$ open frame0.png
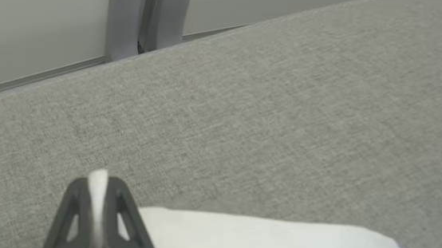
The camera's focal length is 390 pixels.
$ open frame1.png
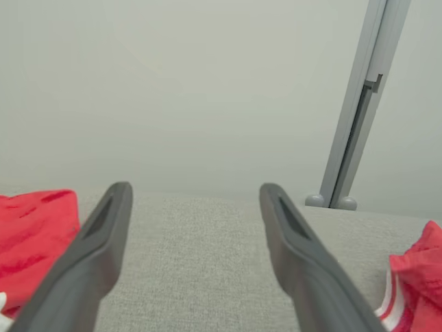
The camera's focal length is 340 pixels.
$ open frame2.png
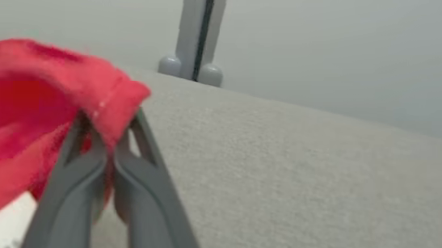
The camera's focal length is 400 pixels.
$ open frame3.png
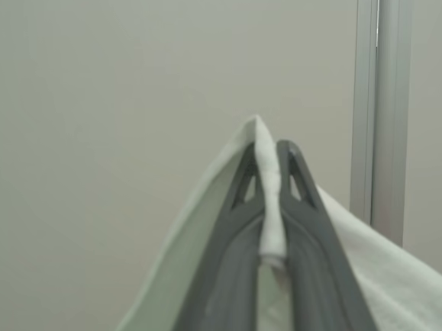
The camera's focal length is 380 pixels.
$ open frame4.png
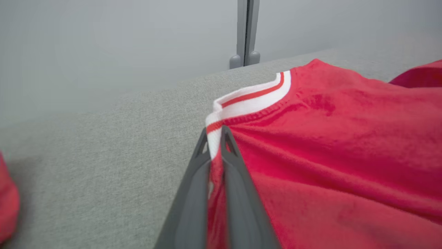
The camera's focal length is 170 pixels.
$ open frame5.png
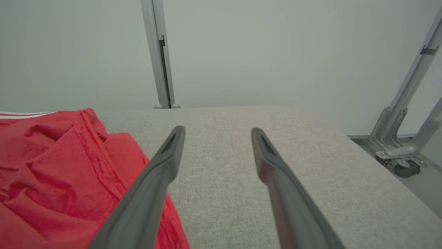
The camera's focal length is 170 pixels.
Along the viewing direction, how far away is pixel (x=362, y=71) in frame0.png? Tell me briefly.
Its depth is about 21.4 centimetres.
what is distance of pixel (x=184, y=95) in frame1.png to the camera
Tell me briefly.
That's 65.6 centimetres.
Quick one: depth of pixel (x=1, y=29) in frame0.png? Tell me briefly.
Roughly 39.3 centimetres from the viewpoint.
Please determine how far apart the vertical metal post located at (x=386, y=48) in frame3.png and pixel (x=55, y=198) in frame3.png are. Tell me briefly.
roughly 38.2 centimetres
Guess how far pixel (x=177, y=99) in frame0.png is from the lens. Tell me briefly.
The depth is 17.7 centimetres.
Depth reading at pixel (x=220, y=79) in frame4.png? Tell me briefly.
26.8 centimetres from the camera.
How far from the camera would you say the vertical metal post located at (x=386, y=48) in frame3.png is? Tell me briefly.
That's 40.4 centimetres.
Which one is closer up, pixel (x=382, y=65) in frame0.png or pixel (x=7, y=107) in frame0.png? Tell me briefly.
Pixel (x=7, y=107) in frame0.png is closer.
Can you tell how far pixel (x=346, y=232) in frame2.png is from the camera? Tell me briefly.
Estimated at 26.8 centimetres.
